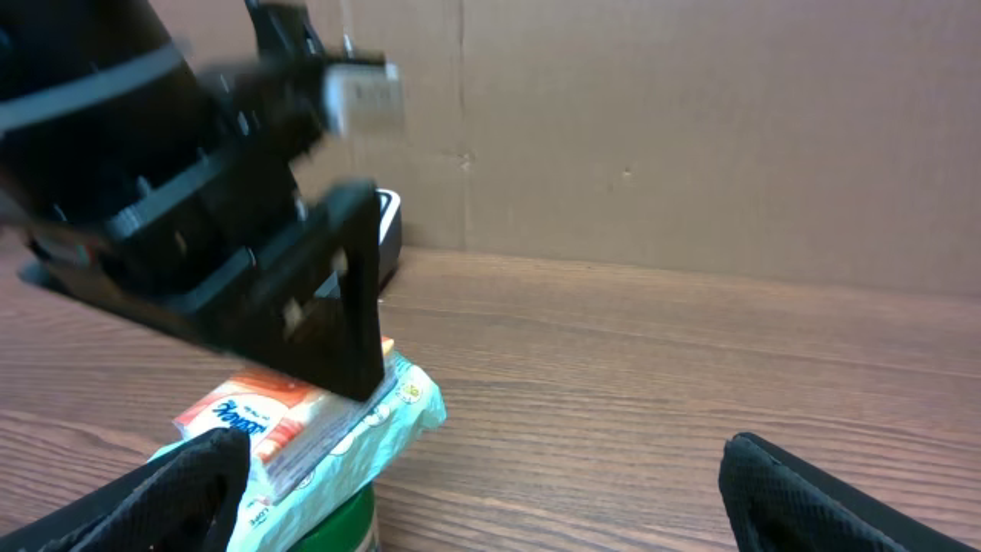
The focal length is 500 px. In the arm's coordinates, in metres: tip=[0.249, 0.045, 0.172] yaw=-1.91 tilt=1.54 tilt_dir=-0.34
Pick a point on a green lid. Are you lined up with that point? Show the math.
Green lid: at (348, 526)
Where the gripper would land, going straight down: below the picture
Error right in the picture ≈ -0.053 m
Error up in the picture ≈ 0.059 m
Picture right, in the arm's axes = (cos(yaw), sin(yaw)) = (cos(-1.91), sin(-1.91)) = (-0.333, -0.943)
Picture up, in the arm's axes = (-sin(yaw), cos(yaw)) = (0.943, -0.333)
Move = error right * picture right + error up * picture up = -0.053 * (-0.333, -0.943) + 0.059 * (0.943, -0.333) = (0.073, 0.030) m
New position = tip + move = (0.249, 0.045) + (0.073, 0.030) = (0.322, 0.075) m
Length of the move = sqrt(0.073^2 + 0.030^2) = 0.079 m
Lined up (within 0.02 m)? 0.079 >= 0.02, so no
